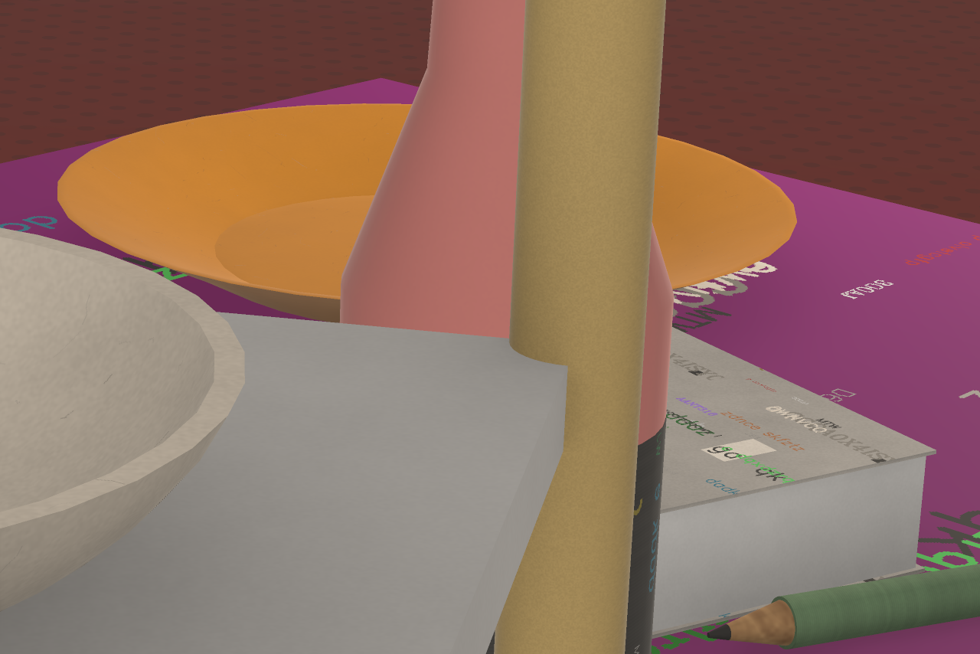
hey which is further back, the surface at 677,411 or the surface at 597,106
surface at 677,411
Out of the surface at 132,128 and the surface at 502,8, which one is the farther away?
surface at 132,128
Can you estimate how far the surface at 132,128 is from the surface at 597,106, in centimeters? Digits only.
358
